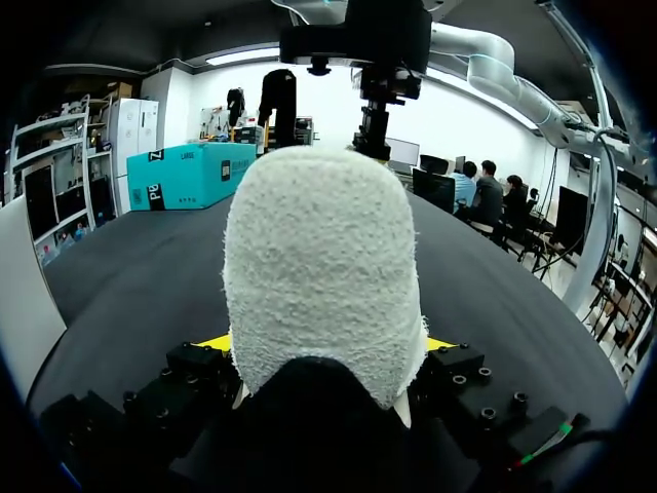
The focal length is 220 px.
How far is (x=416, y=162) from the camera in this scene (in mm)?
2888

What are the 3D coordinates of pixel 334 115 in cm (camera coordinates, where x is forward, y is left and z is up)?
(272.1, -10.8, 198.9)

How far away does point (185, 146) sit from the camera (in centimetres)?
37.0

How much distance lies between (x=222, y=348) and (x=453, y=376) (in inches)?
3.64

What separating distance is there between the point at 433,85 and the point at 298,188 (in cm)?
400.9

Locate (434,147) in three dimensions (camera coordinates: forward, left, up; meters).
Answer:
(2.888, -1.736, 1.679)

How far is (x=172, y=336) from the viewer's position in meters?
0.130

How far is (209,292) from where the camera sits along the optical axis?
0.188 meters

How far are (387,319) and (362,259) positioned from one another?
0.020 m

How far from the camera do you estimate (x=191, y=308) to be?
0.163 metres

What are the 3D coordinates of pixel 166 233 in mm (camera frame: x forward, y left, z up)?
(303, 279, 32)

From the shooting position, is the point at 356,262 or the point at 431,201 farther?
the point at 431,201

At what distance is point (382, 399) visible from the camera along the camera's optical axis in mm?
61

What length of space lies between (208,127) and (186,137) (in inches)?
18.96

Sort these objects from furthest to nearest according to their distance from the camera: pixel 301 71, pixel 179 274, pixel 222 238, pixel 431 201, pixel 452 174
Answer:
1. pixel 301 71
2. pixel 452 174
3. pixel 431 201
4. pixel 222 238
5. pixel 179 274

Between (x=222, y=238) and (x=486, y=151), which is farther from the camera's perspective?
(x=486, y=151)

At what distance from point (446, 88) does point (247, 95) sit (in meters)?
3.239

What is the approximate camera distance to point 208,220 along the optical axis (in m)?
0.375

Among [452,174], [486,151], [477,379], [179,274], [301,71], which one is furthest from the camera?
[486,151]

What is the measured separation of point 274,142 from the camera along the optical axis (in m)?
2.519

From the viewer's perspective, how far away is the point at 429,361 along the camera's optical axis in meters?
0.072

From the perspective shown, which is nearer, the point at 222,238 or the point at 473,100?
the point at 222,238

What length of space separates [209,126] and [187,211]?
3423 mm
